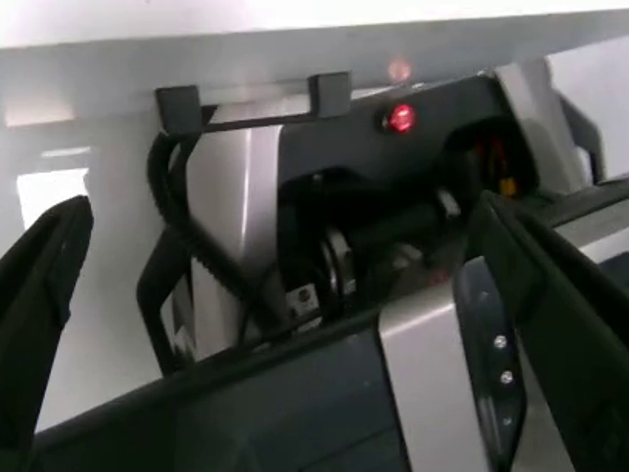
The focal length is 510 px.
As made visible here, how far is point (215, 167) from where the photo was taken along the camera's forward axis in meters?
0.424

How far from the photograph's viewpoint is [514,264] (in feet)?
0.378

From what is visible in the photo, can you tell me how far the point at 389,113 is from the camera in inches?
19.35

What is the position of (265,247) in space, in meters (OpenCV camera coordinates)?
(-0.044, 0.011, 0.446)

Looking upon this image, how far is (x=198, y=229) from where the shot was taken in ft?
1.450

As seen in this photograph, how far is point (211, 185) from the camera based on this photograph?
1.409 feet

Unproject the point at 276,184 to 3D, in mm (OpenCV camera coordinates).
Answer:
(-34, -45, 442)

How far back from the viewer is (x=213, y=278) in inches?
17.27

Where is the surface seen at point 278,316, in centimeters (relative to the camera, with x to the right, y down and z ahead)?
(-3.3, 7.4, 45.4)

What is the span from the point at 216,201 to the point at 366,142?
0.526 ft

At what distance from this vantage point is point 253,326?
1.458 ft

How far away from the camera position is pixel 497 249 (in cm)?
12.1

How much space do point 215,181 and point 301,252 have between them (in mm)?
126

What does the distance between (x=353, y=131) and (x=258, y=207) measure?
12.6cm

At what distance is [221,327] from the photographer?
447 mm
